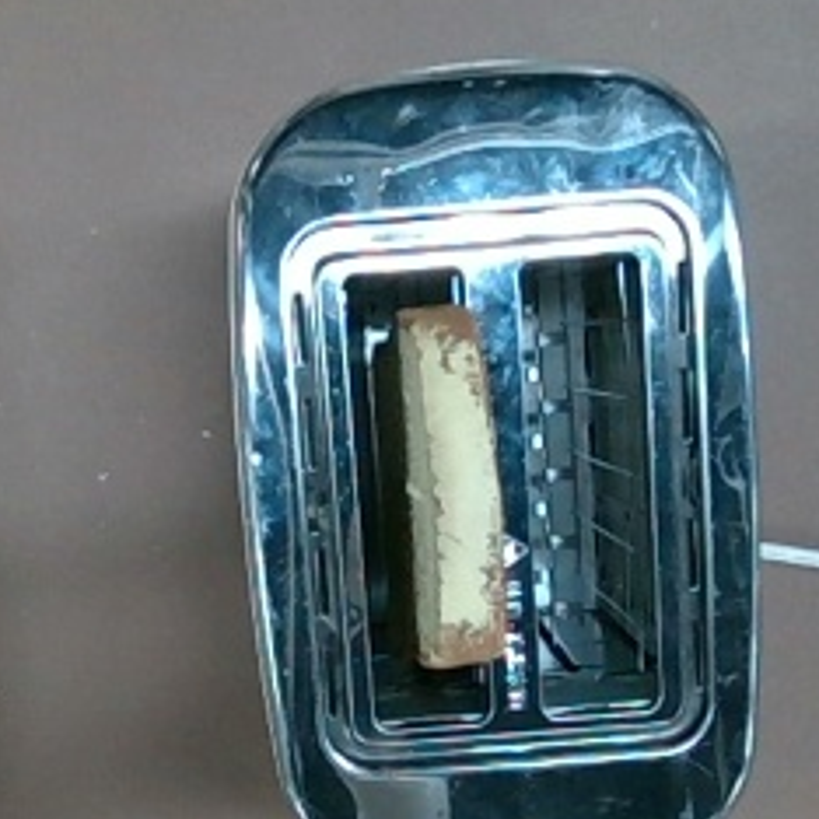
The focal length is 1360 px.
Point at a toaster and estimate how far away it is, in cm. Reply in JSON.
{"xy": [295, 547], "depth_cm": 41.2}
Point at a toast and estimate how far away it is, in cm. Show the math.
Pixel: (449, 488)
Edge pixels: (442, 305), (465, 665)
Span in the image = √((465 − 442)² + (665 − 305)²) = 361 px
Physical span ≈ 10.1 cm
Depth = focal length × physical span ÷ span in the image = 1360 × 10.1 ÷ 361 = 38.0 cm
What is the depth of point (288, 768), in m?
0.42
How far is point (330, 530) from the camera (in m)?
0.41
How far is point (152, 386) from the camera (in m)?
0.58
